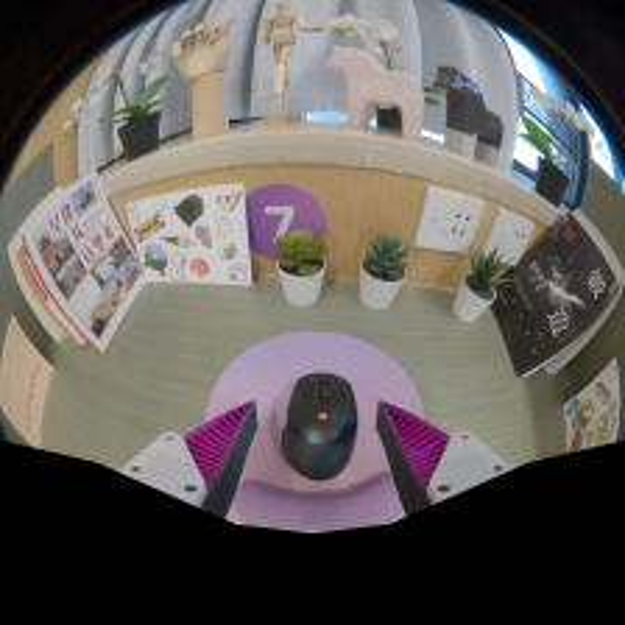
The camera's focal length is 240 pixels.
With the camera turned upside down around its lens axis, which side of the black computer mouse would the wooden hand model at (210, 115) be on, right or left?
Right
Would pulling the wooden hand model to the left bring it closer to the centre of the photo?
No
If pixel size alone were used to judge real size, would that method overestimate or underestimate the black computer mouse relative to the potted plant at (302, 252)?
Overestimate
